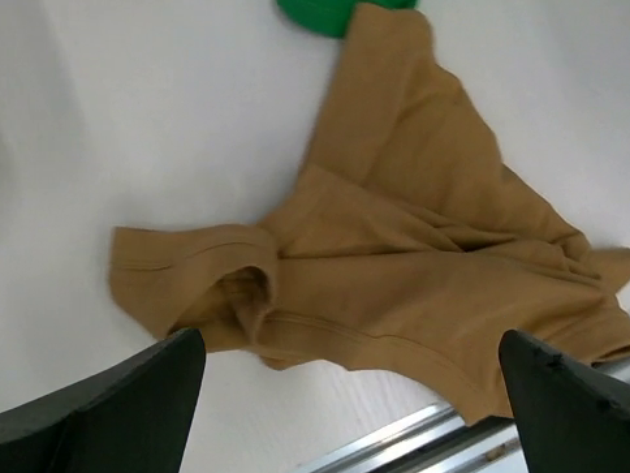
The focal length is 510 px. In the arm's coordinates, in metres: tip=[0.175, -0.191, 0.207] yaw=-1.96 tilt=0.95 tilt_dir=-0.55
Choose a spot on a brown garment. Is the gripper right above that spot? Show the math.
Brown garment: pixel (408, 249)
Where the gripper would land: (299, 330)
Offset right in the picture ≈ 0.066 m
Offset up in the picture ≈ 0.052 m
Picture right, in the arm's axes = (cos(yaw), sin(yaw)) = (cos(-1.96), sin(-1.96)) = (-0.379, -0.925)
Picture up, in the arm's axes = (-sin(yaw), cos(yaw)) = (0.925, -0.379)
Move = offset right · picture right + offset up · picture up = 0.066 · (-0.379, -0.925) + 0.052 · (0.925, -0.379) = (0.023, -0.081) m
Goal = tip + move = (0.175, -0.191) + (0.023, -0.081) = (0.198, -0.272) m
Length of the move = √(0.023² + (-0.081)²) = 0.084 m
Lined up (within 0.02 m)? 0.084 ≥ 0.02, so no
